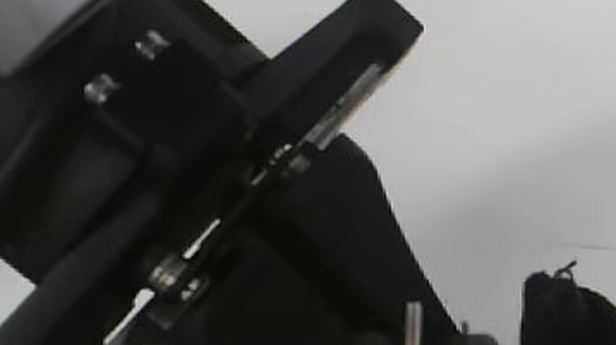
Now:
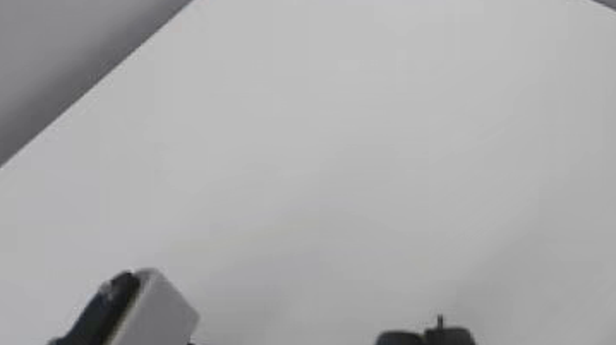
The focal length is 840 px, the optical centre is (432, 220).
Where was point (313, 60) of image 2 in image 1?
out of view
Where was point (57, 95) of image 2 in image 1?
out of view
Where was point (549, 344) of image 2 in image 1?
out of view
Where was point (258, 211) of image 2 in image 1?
out of view
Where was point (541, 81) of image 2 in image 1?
out of view
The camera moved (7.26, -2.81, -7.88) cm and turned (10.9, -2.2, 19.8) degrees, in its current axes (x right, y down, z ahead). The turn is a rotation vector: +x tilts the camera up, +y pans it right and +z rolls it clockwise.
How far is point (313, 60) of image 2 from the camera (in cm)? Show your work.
In image 1: out of view, so can't triangulate
Depth ≈ 56.3 cm
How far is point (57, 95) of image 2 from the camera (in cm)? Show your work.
In image 1: out of view, so can't triangulate
Depth ≈ 67.4 cm
